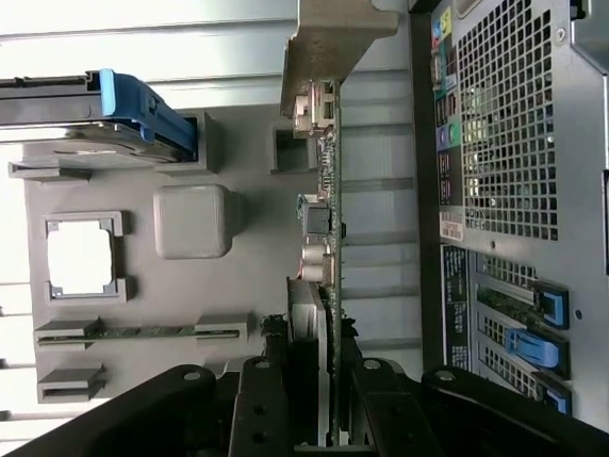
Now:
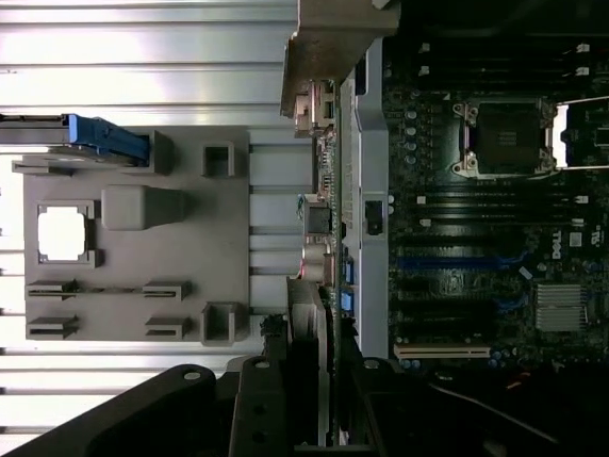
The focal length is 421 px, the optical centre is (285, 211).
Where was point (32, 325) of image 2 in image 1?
[46, 384]
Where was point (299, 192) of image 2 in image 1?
[393, 188]
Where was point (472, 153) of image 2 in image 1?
out of view
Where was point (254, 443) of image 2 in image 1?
on the gripper
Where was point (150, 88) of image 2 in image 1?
[189, 59]
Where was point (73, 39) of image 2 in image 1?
out of view
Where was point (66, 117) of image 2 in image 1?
[94, 77]
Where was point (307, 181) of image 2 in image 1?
[403, 173]
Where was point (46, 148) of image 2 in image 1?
[61, 130]
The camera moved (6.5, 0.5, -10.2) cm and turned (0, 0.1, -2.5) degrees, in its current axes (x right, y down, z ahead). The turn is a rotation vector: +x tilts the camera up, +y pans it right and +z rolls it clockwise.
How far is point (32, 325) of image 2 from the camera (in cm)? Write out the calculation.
Match in image 1: (46, 384)
Lens distortion: small
With the camera's turn undone = (46, 384) rotated by (0, -0.1, 2.5) degrees = (38, 374)
Shift in y = 374 − 325 = 49 px
Pixels from centre = 374 − 211 = 163 px
Depth = (focal length × move down − pixels from centre × move ahead) ÷ shift = (421 × 0.5 − 163 × (-10.2)) ÷ 49 = (210.5 − (-1662.6)) ÷ 49 = 1873.1 ÷ 49 = 38.2 cm
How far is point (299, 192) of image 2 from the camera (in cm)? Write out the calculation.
Match in image 1: (393, 188)
Lens distortion: small
With the camera's turn undone = (393, 188) rotated by (0, -0.1, 2.5) degrees = (393, 193)
Shift in x = 393 − 299 = 94 px
Pixels from centre = 393 − 285 = 108 px
Depth = (focal length × move right − pixels from centre × move ahead) ÷ shift = (421 × 6.5 − 108 × (-10.2)) ÷ 94 = (2736.5 − (-1101.6)) ÷ 94 = 3838.1 ÷ 94 = 40.8 cm
